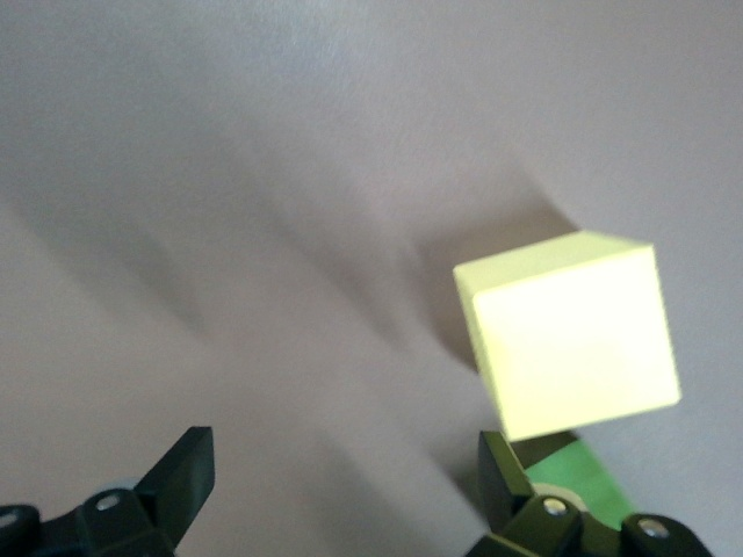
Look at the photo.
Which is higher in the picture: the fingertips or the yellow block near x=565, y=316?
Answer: the yellow block near x=565, y=316
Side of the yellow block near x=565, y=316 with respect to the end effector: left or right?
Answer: right
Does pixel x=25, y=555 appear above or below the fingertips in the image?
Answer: below
